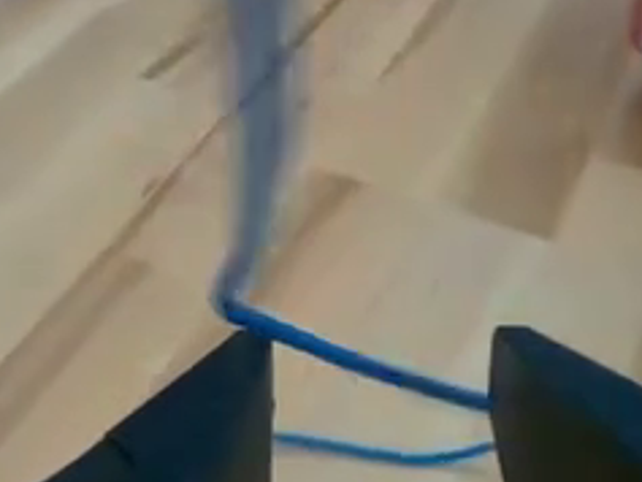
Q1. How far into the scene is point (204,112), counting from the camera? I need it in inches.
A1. 13.3 in

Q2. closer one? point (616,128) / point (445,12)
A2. point (616,128)

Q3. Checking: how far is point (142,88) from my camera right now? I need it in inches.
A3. 13.7 in

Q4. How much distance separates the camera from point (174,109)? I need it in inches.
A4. 13.3 in

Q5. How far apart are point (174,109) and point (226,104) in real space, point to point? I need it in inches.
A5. 0.8 in

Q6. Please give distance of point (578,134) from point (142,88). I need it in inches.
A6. 6.8 in

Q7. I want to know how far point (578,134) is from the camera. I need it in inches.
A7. 13.5 in

